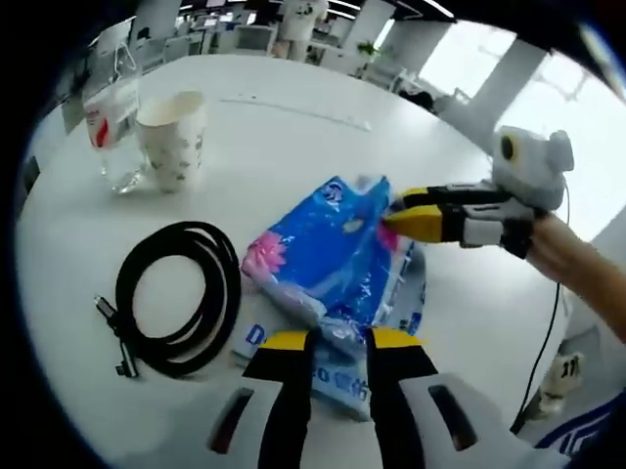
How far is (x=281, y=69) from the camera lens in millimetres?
471

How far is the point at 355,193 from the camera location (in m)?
0.189

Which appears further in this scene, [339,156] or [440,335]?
[339,156]

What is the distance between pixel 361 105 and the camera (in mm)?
450

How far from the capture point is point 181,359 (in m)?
0.092

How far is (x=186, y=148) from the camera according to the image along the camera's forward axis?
12.4 cm

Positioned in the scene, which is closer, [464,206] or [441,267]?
[464,206]

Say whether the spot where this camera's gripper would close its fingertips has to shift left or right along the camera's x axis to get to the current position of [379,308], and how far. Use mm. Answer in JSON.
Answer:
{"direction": "right", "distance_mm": 36}

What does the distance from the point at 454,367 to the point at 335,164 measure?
275 mm

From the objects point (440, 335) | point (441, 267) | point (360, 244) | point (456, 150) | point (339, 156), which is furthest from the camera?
point (456, 150)

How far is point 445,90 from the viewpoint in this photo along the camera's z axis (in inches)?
92.48

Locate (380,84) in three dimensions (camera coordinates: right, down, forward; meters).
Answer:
(0.691, -2.298, 2.363)

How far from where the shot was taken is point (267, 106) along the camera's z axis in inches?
11.53

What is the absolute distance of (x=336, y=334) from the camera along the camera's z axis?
0.102 meters

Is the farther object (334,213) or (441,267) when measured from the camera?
(441,267)

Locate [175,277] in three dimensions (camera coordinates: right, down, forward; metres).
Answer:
(-0.116, 0.027, 0.119)

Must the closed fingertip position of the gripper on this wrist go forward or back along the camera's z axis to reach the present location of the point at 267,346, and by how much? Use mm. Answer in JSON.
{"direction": "back", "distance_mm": 36}

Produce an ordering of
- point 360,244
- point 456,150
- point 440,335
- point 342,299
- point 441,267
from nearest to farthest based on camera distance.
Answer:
point 342,299, point 360,244, point 440,335, point 441,267, point 456,150

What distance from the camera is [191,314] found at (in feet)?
0.365

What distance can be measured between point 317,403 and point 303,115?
38.2cm

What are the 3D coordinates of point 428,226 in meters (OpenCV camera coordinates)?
(0.075, -0.011, 0.149)

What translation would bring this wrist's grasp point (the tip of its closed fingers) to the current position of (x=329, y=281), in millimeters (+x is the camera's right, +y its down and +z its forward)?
(0, -25, 2)

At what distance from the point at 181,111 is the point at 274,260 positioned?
0.142 meters

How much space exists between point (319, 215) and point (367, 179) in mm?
116

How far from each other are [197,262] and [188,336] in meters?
0.056

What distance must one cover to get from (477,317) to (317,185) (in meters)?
0.255

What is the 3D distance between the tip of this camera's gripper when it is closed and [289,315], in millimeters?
30
